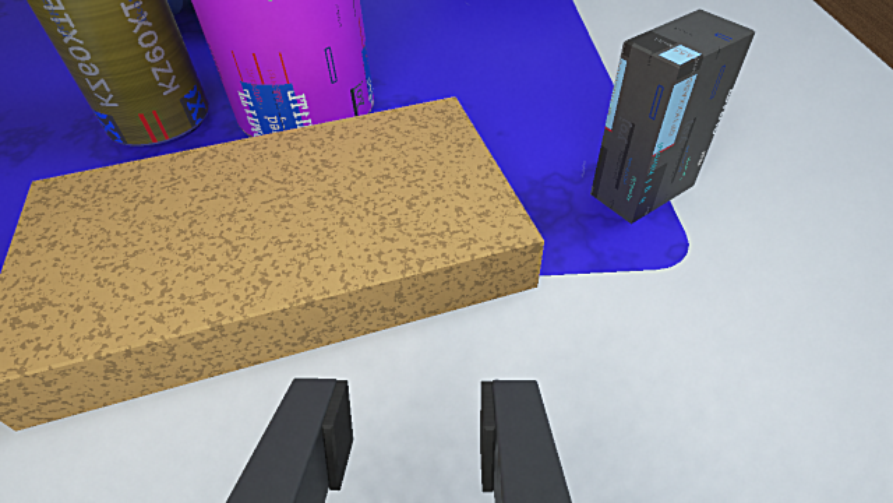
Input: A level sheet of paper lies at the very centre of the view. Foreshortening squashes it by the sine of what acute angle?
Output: 47 degrees
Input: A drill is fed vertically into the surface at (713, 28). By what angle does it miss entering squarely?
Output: 0 degrees
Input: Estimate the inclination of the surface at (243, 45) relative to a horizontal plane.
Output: 90 degrees
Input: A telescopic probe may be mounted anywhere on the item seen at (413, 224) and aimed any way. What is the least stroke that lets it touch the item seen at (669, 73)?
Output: 4.4 centimeters
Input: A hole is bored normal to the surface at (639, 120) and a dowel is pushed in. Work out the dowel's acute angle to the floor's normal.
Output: 90 degrees
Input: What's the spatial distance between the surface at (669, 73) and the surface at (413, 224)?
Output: 10.0 centimeters
